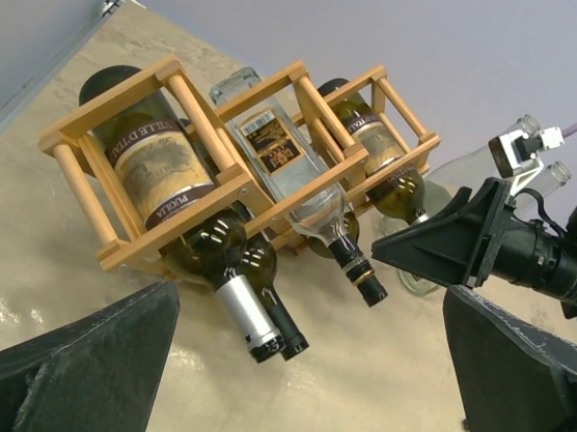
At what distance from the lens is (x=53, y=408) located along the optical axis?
8.5 centimetres

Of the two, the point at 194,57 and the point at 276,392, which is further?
the point at 194,57

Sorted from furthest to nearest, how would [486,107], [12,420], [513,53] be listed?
[486,107], [513,53], [12,420]

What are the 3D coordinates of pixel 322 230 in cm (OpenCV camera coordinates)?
(3.8, 1.6, 48.6)

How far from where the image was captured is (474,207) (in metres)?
0.360

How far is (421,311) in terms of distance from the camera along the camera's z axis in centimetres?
71.4

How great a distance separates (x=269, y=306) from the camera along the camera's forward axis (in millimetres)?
468

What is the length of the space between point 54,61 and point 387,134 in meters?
0.470

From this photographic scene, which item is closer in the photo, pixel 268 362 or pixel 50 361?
pixel 50 361

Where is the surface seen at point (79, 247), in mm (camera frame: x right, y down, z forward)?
(-224, 34, 506)

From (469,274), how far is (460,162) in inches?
13.59

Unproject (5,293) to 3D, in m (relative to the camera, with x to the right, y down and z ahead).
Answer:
(-0.264, 0.073, 0.446)

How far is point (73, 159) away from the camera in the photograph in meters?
0.369

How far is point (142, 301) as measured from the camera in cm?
12.5

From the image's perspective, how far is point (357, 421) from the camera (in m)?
0.544

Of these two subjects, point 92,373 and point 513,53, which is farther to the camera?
point 513,53

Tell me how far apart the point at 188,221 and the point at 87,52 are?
471 mm

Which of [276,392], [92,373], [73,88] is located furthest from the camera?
[73,88]

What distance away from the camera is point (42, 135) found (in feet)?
1.207

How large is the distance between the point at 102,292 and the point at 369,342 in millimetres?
353

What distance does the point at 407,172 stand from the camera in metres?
0.576

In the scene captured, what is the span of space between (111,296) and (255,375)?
18.0 cm

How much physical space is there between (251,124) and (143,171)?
0.156m
